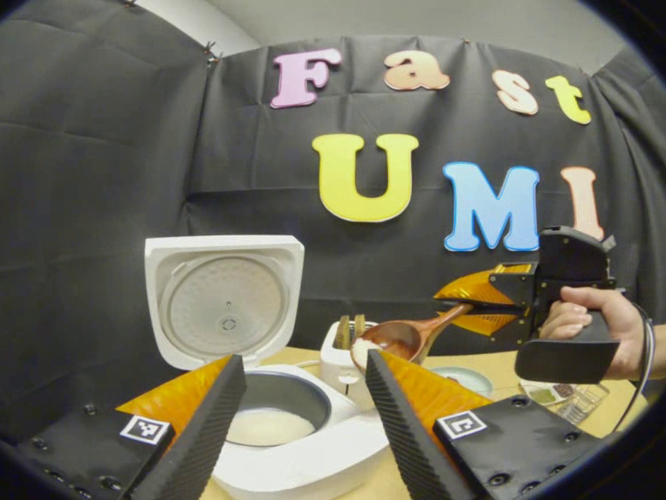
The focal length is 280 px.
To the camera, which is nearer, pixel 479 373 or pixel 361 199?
pixel 479 373

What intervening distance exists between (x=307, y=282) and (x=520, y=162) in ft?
2.986

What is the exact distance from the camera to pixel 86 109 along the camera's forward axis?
18.27 inches

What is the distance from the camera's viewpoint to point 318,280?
92.7cm

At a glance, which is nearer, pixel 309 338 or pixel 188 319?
pixel 188 319

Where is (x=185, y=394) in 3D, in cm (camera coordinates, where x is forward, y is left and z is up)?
(9.1, 6.1, -7.3)

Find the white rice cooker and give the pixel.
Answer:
(298, 458)

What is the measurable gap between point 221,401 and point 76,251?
2.618 feet

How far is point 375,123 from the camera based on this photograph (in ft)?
2.860

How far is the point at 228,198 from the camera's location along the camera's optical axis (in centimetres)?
95.8

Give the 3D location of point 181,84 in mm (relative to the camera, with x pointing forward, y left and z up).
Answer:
(843, 630, 814)

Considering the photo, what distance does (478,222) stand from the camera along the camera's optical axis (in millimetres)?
810

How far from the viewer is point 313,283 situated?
3.052 feet

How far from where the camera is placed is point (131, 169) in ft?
2.290

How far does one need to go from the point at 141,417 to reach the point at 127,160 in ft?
3.131

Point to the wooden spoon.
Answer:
[405, 338]

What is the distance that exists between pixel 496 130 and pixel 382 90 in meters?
0.455

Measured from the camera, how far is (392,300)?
88.9 cm

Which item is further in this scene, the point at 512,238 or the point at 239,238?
the point at 512,238
